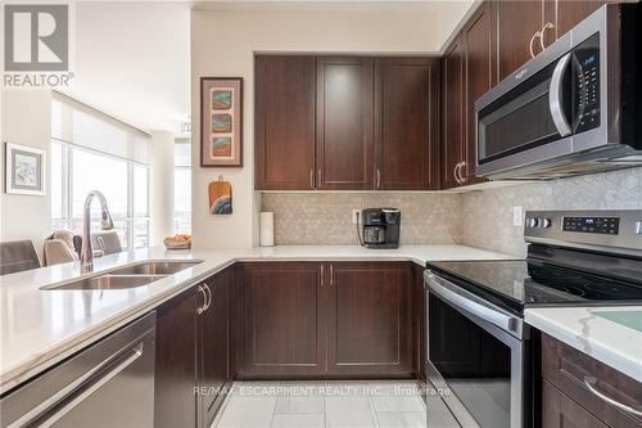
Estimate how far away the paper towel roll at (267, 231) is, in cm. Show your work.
Endpoints: (266, 211), (267, 246)
Actual size ~ 28.3 cm
Size in the image = sqrt((267 - 266)**2 + (246 - 211)**2) = 35 px
Focal length ~ 350 px
Distance = focal length * actual size / size in the image = 350 * 28.3 / 35 = 283.0 cm
